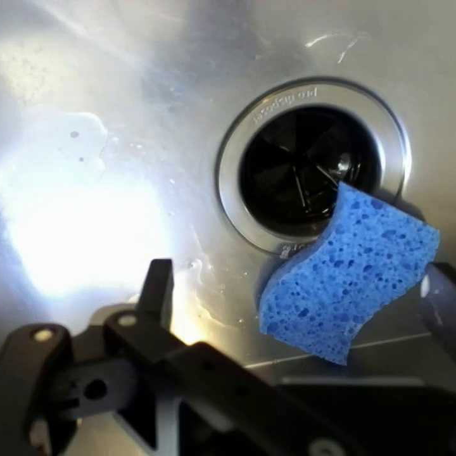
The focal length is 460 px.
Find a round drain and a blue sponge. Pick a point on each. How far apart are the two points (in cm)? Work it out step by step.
Round drain: pixel (313, 138), depth ≈ 31.0 cm
Blue sponge: pixel (361, 266), depth ≈ 29.3 cm
Gap across the image ≈ 8.8 cm
Depth gap = 31.0 - 29.3 = 1.7 cm
Total distance = √(gap across the image² + depth gap²) = √(8.8² + 1.7²) = 9.0 cm
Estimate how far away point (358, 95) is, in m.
0.27
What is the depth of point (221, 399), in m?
0.08
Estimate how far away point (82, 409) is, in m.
0.11
